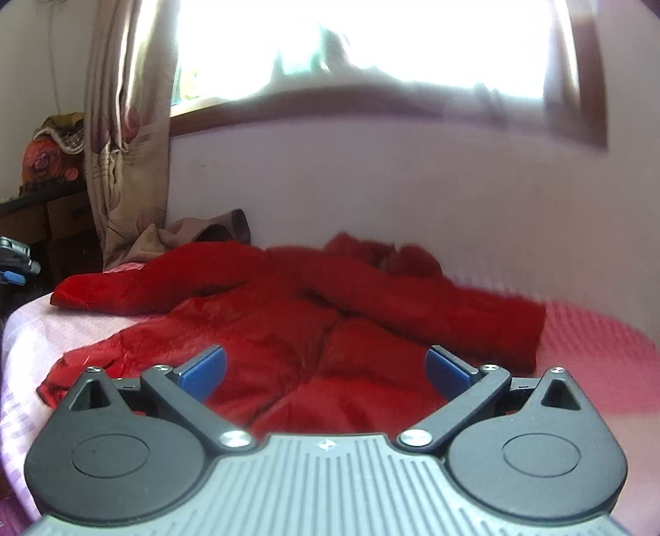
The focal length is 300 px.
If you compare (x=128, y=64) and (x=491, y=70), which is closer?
(x=491, y=70)

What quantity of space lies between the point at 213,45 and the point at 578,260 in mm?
1203

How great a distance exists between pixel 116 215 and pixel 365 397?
0.89 meters

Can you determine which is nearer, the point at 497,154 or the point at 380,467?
the point at 380,467

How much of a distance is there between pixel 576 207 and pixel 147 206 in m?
1.14

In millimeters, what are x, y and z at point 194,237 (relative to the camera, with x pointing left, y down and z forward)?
(305, -73, 670)

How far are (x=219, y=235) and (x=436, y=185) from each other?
51.0 centimetres

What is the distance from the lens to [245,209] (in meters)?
0.75

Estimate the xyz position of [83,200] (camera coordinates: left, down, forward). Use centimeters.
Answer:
(89.2, -25.2, 84.8)

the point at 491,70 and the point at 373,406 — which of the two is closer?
the point at 373,406

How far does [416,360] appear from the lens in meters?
0.29

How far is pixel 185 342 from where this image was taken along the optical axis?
316 mm

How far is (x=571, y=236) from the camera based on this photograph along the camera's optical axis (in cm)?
42.7

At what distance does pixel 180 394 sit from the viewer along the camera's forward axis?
0.214 ft

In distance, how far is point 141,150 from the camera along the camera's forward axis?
0.81 metres

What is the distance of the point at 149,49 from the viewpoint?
661mm

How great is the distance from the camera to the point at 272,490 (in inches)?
1.49

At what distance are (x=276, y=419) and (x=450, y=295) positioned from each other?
300 millimetres

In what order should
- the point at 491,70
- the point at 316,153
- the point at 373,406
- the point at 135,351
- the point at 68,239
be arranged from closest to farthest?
the point at 373,406, the point at 135,351, the point at 491,70, the point at 316,153, the point at 68,239

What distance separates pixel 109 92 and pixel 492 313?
1.11m

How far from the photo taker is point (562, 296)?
45.9 cm

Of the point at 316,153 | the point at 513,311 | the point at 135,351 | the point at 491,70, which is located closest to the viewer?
the point at 135,351

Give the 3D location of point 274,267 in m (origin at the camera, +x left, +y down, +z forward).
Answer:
(0.082, -0.001, 0.499)
